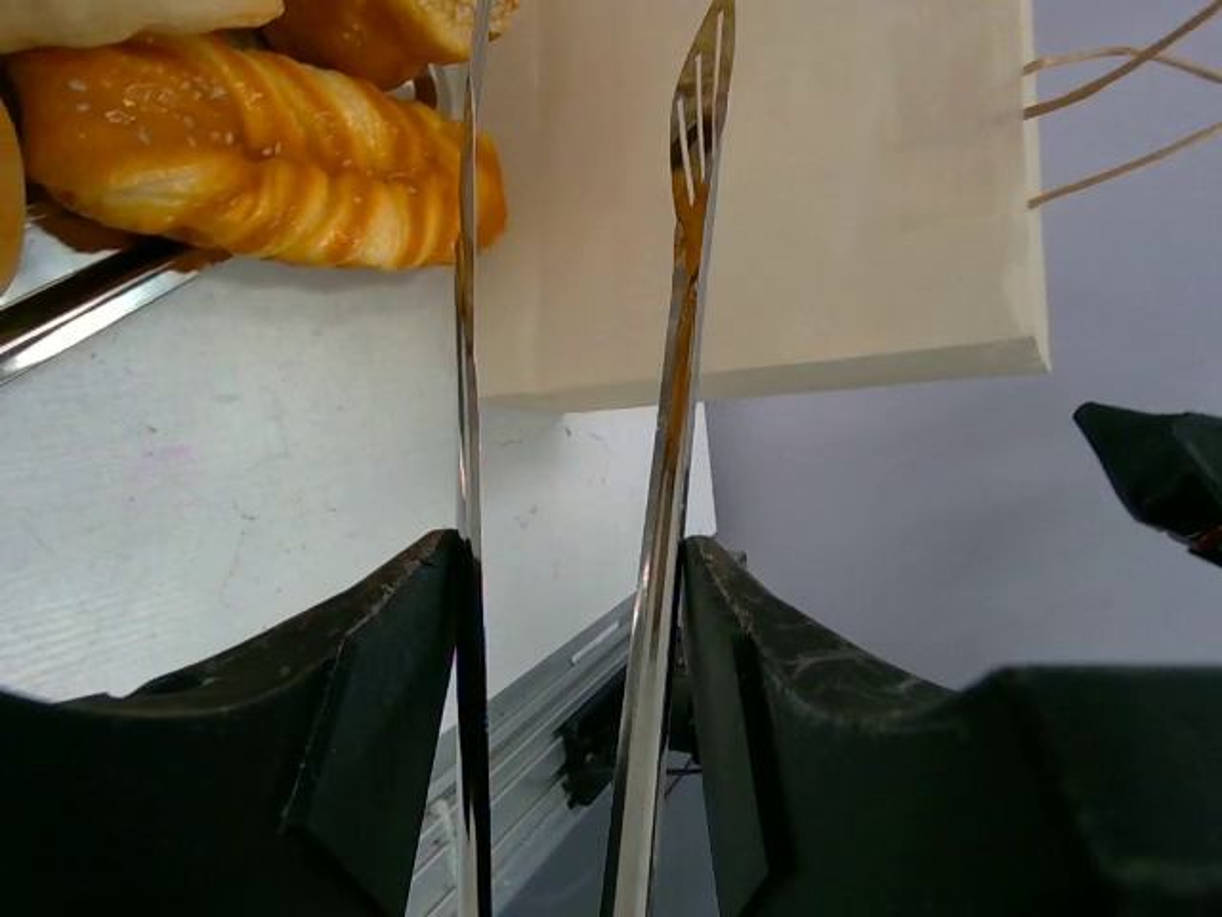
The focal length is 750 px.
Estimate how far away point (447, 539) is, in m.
0.144
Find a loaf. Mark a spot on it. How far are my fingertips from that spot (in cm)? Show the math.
Where the fingertips would meet: pixel (569, 550), depth ≈ 14.9 cm
Loaf: pixel (210, 144), depth ≈ 27.7 cm
Ahead = object depth - fingertip depth = 27.7 - 14.9 = 12.8 cm
Right of the fingertips ≈ -13.9 cm
Down from the fingertips ≈ -13.7 cm
Distance = sqrt(ahead^2 + right^2 + down^2) = sqrt(12.8^2 + (-13.9)^2 + (-13.7)^2) = 23.3 cm
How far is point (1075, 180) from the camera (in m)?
0.654
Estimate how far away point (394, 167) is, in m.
0.358
